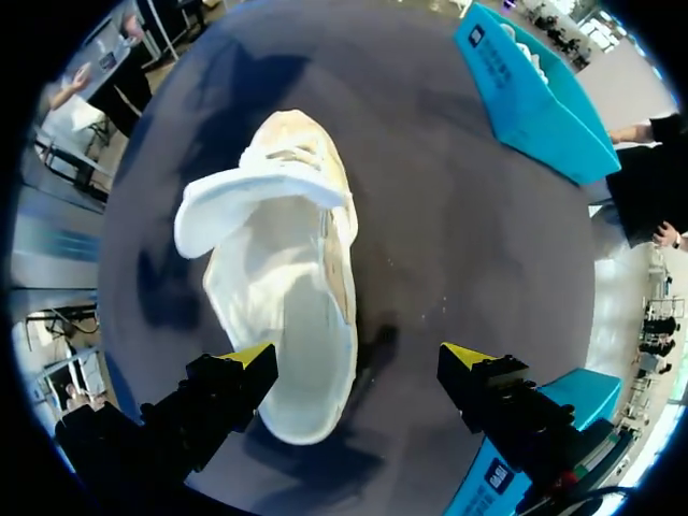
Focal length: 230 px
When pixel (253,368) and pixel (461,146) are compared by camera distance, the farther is pixel (461,146).
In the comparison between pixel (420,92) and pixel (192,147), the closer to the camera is pixel (192,147).
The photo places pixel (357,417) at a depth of 220 mm.
